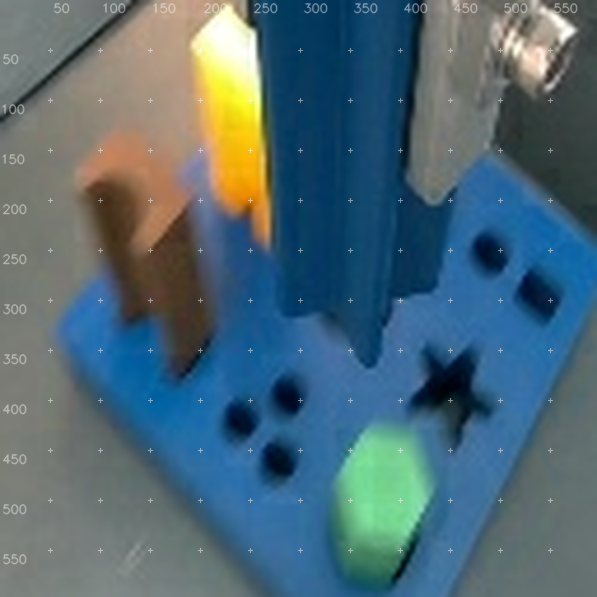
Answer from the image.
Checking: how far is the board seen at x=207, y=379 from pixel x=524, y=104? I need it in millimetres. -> 251
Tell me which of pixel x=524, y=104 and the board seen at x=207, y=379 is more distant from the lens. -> pixel x=524, y=104
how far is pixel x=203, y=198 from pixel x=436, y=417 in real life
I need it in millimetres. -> 167
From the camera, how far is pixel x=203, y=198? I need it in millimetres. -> 439
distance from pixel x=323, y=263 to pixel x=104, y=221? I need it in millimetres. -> 205
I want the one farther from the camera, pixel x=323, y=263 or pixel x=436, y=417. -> pixel x=436, y=417
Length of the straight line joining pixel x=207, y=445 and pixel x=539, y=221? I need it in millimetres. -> 216
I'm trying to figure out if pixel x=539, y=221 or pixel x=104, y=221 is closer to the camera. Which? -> pixel x=104, y=221
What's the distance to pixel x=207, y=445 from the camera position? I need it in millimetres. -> 384
